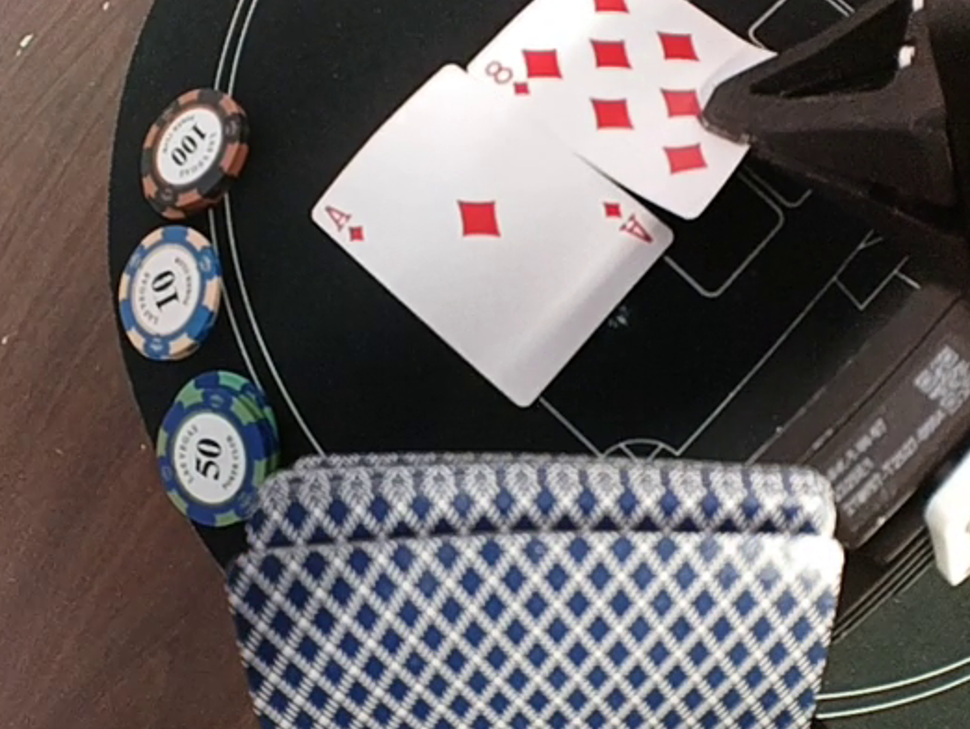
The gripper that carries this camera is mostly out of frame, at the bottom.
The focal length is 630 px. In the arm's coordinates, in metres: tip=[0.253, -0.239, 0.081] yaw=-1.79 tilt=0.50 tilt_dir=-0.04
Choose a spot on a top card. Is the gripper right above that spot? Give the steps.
Top card: pixel (608, 58)
Spot straight below the gripper: (571, 592)
Gap right in the picture ≈ 0.012 m
Gap up in the picture ≈ 0.149 m
Picture right, in the arm's axes = (cos(yaw), sin(yaw)) = (cos(-1.79), sin(-1.79)) = (-0.217, -0.976)
Picture up, in the arm's axes = (-sin(yaw), cos(yaw)) = (0.976, -0.217)
Move = gap right * picture right + gap up * picture up = 0.012 * (-0.217, -0.976) + 0.149 * (0.976, -0.217) = (0.143, -0.044) m
New position = tip + move = (0.253, -0.239) + (0.143, -0.044) = (0.396, -0.283) m
Length of the move = sqrt(0.143^2 + (-0.044)^2) = 0.150 m
Lined up (within 0.02 m)? 0.150 >= 0.02, so no
